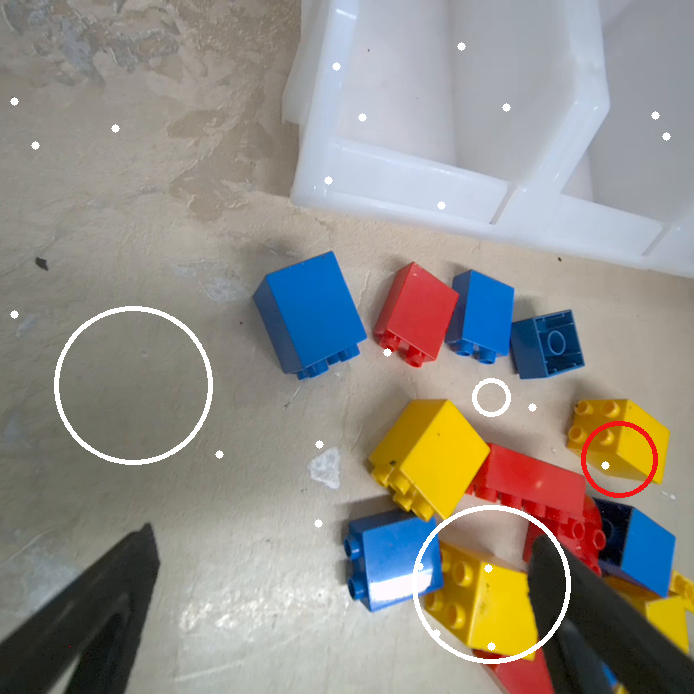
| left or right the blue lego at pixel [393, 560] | right |
